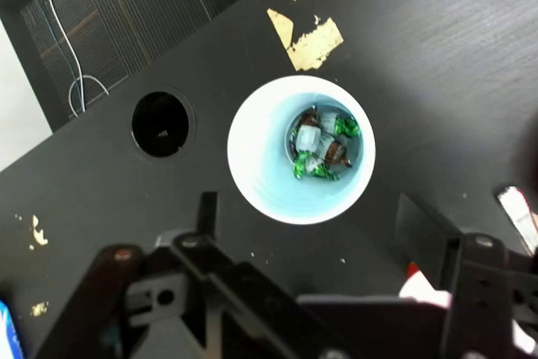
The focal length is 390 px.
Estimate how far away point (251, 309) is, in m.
0.084
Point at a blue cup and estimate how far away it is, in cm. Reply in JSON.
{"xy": [306, 201], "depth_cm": 29.6}
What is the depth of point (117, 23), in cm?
133.6
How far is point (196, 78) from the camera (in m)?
0.406
